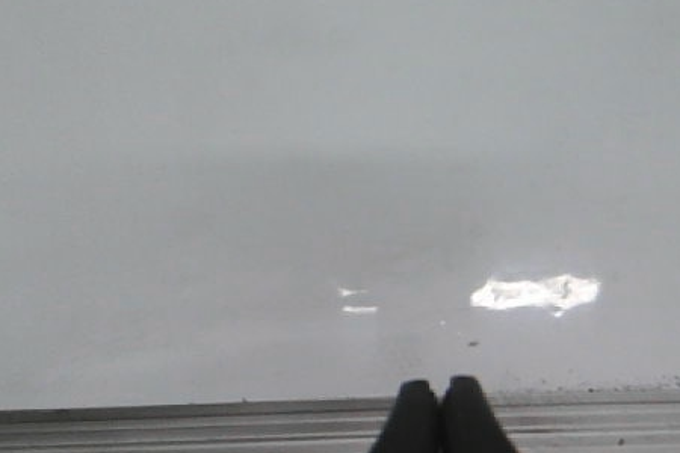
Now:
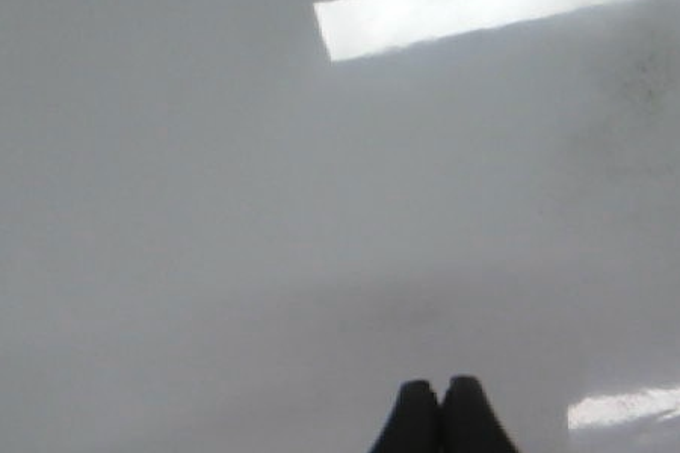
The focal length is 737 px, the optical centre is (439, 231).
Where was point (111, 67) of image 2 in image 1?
out of view
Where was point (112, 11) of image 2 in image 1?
out of view
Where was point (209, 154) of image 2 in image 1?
out of view
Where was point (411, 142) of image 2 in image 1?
out of view
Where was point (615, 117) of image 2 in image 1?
out of view
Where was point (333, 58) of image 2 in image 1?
out of view
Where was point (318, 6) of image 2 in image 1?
out of view
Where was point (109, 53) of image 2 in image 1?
out of view
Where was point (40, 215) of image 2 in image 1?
out of view
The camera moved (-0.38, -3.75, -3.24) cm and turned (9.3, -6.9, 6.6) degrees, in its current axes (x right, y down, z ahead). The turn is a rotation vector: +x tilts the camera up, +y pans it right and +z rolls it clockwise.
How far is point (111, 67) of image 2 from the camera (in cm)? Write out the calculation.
In image 1: out of view, so can't triangulate
Depth ≈ 23.8 cm
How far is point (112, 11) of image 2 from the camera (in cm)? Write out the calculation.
In image 1: out of view, so can't triangulate
Depth ≈ 24.2 cm
